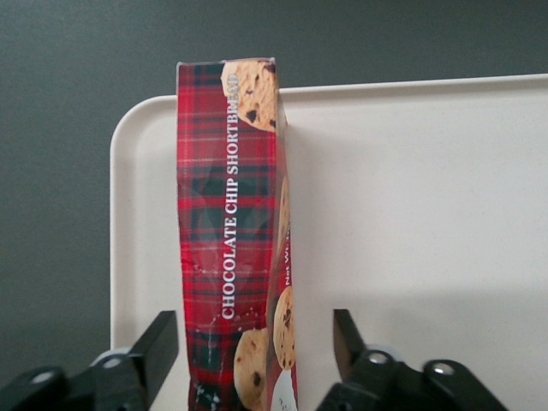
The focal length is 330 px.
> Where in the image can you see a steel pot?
I can't see the steel pot here.
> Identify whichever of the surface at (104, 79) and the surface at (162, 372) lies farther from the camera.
the surface at (104, 79)
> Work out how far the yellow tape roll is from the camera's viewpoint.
No yellow tape roll in view, so I can't say.
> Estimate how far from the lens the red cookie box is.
approx. 127 mm
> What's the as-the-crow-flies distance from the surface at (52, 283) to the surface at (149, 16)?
approx. 190 mm
